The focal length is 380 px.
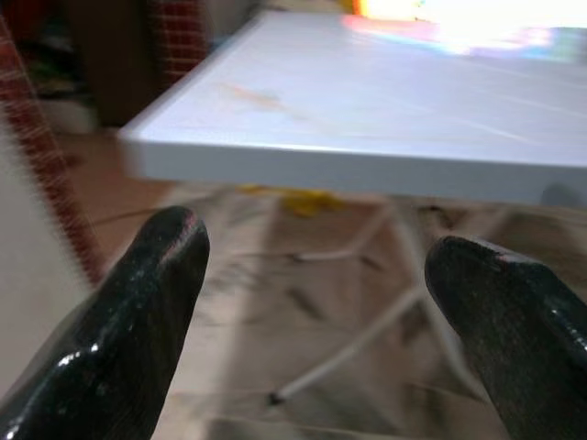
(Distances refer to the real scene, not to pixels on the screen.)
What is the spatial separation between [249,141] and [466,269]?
0.959 ft

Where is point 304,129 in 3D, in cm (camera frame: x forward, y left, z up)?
(36.8, -0.5, 9.0)

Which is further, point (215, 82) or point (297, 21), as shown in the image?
point (297, 21)

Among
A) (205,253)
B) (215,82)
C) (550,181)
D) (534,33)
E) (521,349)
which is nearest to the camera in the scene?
(521,349)

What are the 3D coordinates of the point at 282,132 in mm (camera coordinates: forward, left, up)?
(363, 16, 86)

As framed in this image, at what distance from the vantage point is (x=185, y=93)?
1.483 ft

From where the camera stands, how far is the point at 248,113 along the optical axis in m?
0.40

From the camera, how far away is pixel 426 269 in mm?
107

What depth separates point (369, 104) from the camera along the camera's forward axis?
42.9 centimetres

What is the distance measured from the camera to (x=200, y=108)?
16.15 inches

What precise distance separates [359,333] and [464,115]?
2.380 ft

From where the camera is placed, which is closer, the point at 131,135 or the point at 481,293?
the point at 481,293

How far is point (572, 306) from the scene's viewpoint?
0.06m

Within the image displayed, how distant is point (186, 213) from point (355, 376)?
2.993 feet

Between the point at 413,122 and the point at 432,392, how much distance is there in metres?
0.73

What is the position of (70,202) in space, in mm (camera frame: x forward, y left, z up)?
(816, 499, 42)

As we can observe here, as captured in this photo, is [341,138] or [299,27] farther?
[299,27]

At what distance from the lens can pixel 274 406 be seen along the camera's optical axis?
0.86m

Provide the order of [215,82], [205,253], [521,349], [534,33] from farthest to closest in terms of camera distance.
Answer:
[534,33]
[215,82]
[205,253]
[521,349]

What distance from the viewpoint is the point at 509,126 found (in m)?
0.38

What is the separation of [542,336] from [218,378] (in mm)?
953

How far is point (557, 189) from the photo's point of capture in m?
0.33
